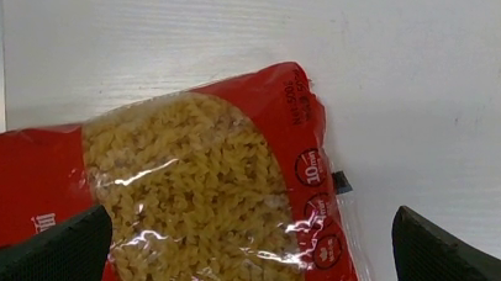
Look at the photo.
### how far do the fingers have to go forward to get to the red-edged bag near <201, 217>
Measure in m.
about 0.06 m

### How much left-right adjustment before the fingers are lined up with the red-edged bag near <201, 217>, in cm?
3 cm left

